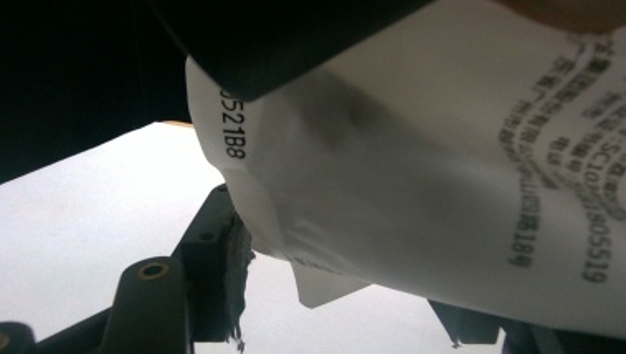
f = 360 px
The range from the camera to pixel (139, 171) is 39.3 centimetres.
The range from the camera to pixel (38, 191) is 33.4 centimetres.
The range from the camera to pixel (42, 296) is 22.3 centimetres.
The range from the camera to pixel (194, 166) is 41.8 centimetres.
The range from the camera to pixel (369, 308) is 24.5 centimetres.
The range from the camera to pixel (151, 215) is 31.8 centimetres.
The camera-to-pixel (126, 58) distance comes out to 123.7 centimetres.
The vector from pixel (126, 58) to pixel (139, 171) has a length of 104.6 centimetres.
